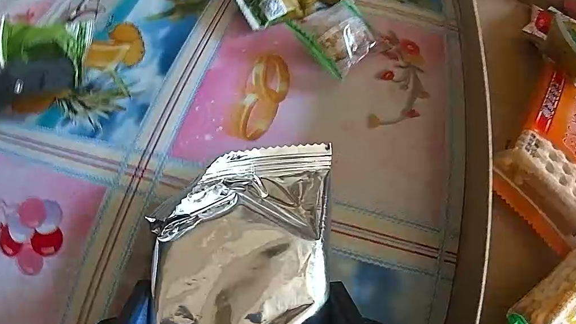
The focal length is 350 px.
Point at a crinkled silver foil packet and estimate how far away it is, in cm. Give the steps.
Location: (241, 246)
Edge pixels: (152, 285), (327, 285)
Apparent size = 327 - 152 = 175 px
True size ~ 5.5 cm
Distance from the camera = focal length * true size / apparent size = 350 * 5.5 / 175 = 11.0 cm
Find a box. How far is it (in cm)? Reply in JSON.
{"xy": [515, 254], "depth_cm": 11.7}
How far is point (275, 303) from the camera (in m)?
0.100
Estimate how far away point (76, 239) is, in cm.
15.3
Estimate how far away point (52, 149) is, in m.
0.176
